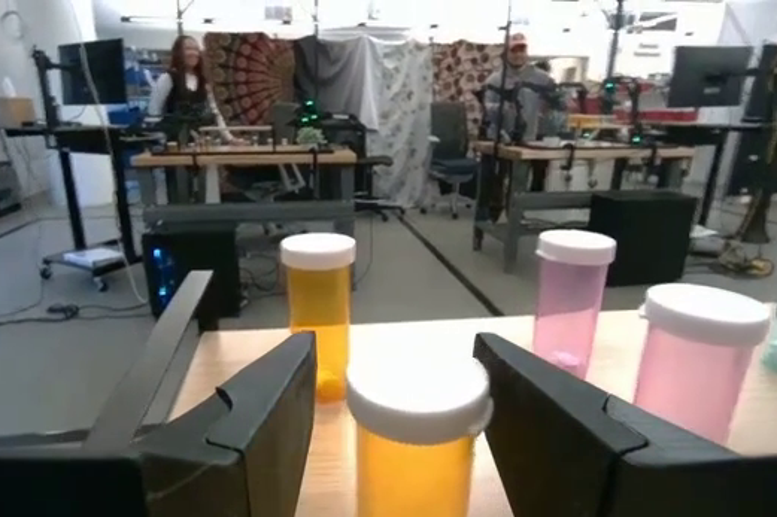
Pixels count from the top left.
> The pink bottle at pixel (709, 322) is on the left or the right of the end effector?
My answer: right.
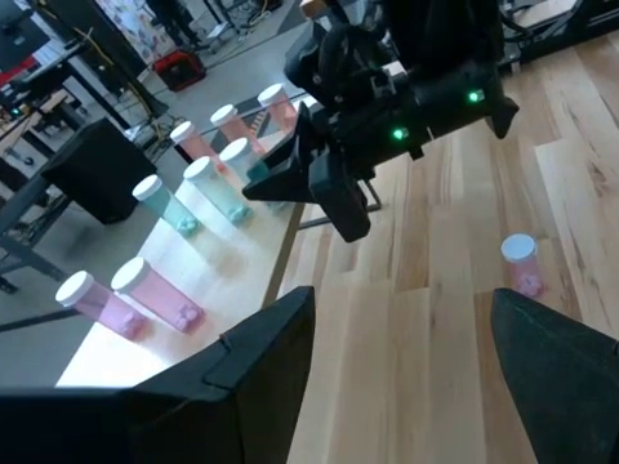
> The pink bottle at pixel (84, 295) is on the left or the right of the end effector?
My answer: left.
